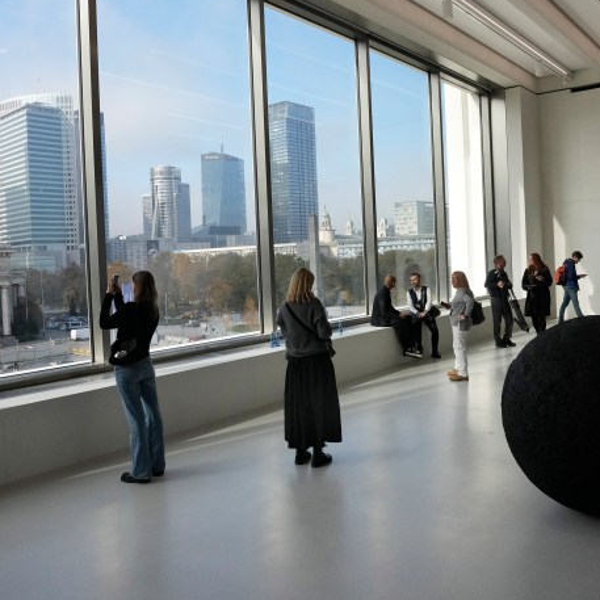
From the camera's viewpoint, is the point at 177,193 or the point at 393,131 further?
the point at 393,131

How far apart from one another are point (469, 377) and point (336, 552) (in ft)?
19.1

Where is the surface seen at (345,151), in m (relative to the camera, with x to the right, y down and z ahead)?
(0.75, -2.43, 10.76)

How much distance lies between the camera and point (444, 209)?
1334cm

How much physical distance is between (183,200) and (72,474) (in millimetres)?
3548

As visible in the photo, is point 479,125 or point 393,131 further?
point 479,125

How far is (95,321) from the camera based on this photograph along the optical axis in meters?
6.88

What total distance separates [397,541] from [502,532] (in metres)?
0.66

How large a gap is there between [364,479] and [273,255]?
14.2ft

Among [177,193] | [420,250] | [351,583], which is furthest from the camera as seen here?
[420,250]

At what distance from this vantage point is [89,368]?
22.2 ft

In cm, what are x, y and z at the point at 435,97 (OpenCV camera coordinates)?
(273, -408, 1319)

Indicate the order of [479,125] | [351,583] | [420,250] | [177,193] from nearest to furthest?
[351,583] → [177,193] → [420,250] → [479,125]

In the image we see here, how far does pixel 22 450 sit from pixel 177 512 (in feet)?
5.62

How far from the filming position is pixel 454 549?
3.94 metres

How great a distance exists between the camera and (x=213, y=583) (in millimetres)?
3624

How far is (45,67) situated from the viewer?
6512 millimetres

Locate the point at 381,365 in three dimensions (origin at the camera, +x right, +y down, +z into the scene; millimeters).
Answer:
(1257, 1007, 10277)

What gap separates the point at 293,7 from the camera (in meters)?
9.45

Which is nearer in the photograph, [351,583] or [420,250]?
[351,583]

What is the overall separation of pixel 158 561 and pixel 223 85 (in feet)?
20.4

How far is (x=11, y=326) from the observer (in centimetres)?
621

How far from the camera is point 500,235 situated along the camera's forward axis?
1544 centimetres
